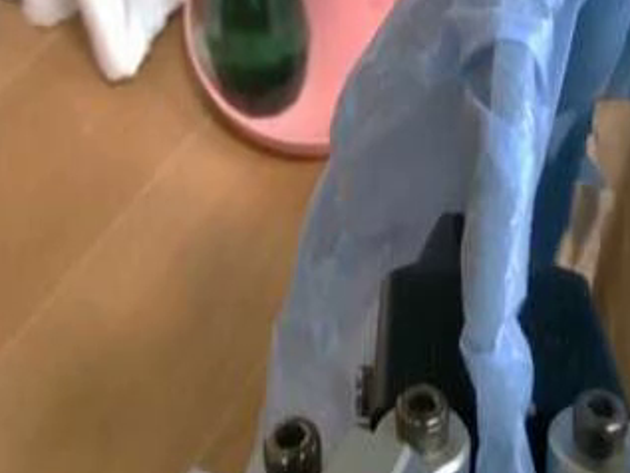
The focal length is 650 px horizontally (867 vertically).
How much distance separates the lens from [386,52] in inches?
5.41

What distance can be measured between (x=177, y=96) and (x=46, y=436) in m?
0.217

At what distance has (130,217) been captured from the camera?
0.514 meters

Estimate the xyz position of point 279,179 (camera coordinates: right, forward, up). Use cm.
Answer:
(-2.6, 52.0, 3.3)

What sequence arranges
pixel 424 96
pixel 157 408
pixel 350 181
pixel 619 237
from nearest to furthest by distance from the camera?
1. pixel 424 96
2. pixel 350 181
3. pixel 619 237
4. pixel 157 408

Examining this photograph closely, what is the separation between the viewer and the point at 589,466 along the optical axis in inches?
3.23

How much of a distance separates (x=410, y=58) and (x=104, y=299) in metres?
0.405

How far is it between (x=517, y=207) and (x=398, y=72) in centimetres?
4.7

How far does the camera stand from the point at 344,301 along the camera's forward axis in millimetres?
151

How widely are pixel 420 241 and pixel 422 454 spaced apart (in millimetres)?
51

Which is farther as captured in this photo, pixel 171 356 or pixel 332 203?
pixel 171 356

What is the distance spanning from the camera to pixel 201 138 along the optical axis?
0.536 m

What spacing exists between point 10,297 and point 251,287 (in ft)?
0.548

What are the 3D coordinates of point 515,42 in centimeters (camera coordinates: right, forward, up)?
(3.0, 9.4, 2.2)

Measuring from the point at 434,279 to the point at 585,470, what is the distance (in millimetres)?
39

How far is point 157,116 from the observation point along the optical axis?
1.791 ft

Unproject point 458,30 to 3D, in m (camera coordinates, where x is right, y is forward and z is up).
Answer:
(0.024, 0.106, 0.026)

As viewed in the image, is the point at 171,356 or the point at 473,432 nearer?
the point at 473,432

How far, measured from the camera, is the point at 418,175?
0.423ft

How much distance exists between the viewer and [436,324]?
0.106 meters

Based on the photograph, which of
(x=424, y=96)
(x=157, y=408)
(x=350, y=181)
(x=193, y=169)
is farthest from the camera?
(x=193, y=169)

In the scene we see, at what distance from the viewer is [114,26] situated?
1.693 ft
